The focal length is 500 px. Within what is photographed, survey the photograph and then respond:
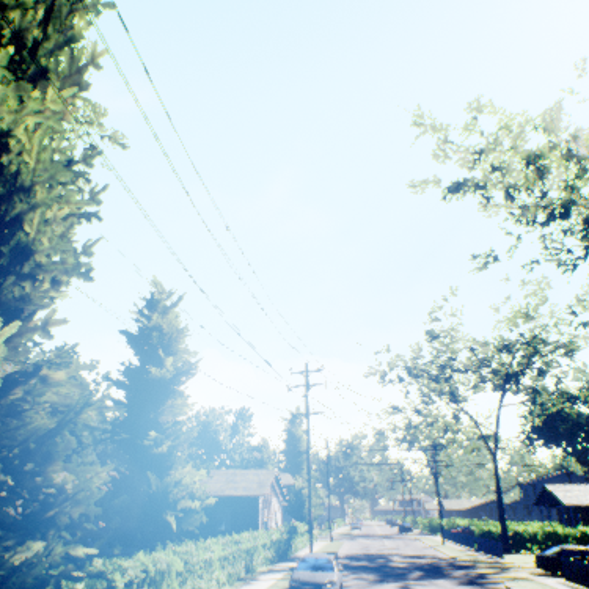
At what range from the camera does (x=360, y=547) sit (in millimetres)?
48598

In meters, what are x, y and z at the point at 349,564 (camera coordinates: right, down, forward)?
(3.66, 18.35, 32.38)

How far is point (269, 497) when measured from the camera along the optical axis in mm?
39318

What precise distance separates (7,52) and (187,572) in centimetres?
1599

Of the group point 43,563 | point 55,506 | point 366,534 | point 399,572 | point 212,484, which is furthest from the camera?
point 366,534

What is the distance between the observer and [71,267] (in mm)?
7862

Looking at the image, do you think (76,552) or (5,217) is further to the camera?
(5,217)

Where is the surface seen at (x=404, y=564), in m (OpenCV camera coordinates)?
(7.41, 18.52, 33.07)

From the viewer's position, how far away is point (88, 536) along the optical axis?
7225 mm

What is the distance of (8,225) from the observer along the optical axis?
7.81m

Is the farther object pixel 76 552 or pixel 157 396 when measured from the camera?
pixel 157 396

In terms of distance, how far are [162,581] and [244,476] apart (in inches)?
1012

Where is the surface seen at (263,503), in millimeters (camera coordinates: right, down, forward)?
(-2471, 16135, 36661)

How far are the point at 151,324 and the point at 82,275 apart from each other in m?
29.1

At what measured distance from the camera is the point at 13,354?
24.9ft

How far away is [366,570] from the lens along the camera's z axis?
95.3 feet

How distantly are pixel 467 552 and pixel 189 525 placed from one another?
27.1 metres

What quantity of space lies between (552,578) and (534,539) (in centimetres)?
2122

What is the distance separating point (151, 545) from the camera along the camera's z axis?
30.2 meters

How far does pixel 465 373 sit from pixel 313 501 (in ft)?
65.1

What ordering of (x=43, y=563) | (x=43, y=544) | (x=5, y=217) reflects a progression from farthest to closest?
(x=5, y=217) → (x=43, y=544) → (x=43, y=563)

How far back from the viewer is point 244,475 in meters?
39.4

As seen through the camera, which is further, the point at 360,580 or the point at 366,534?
the point at 366,534
